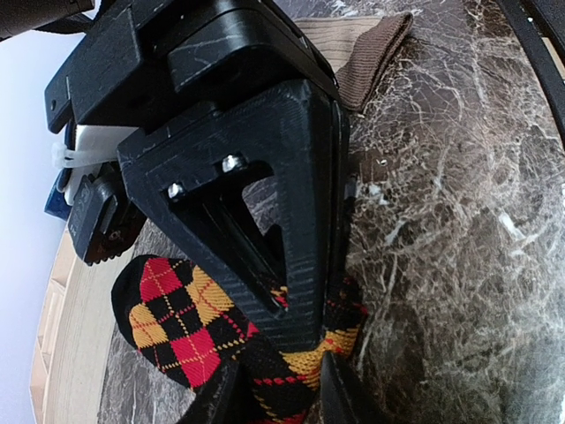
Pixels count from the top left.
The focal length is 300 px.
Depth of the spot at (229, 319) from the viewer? Roughly 136 mm.
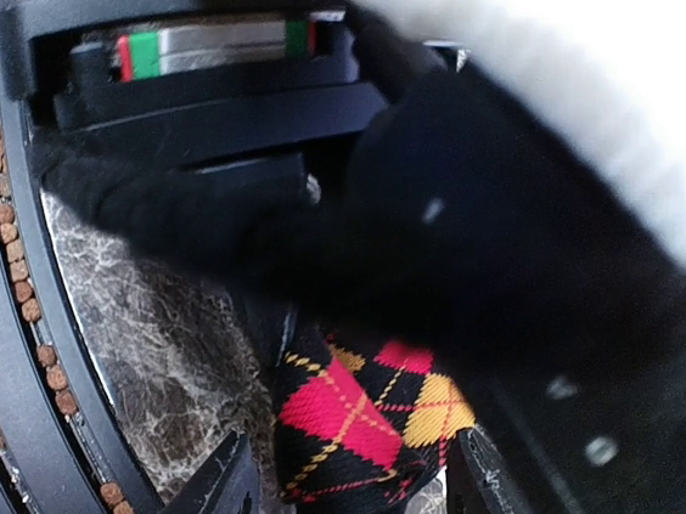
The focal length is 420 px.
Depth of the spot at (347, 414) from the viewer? Roughly 108 mm.
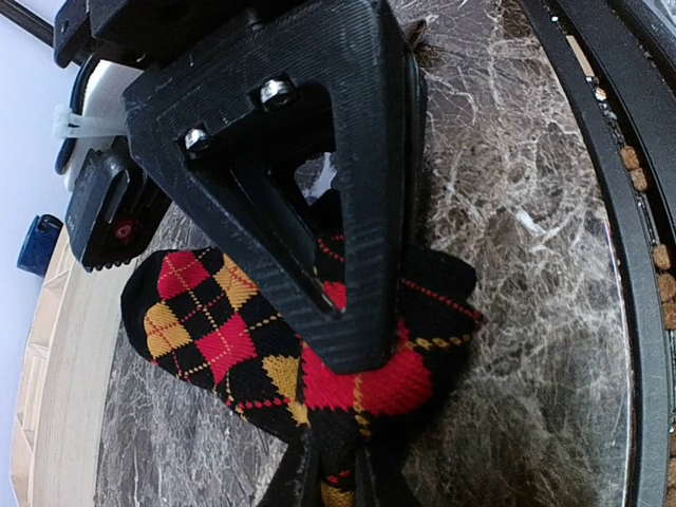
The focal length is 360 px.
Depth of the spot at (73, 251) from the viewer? Roughly 118 mm.
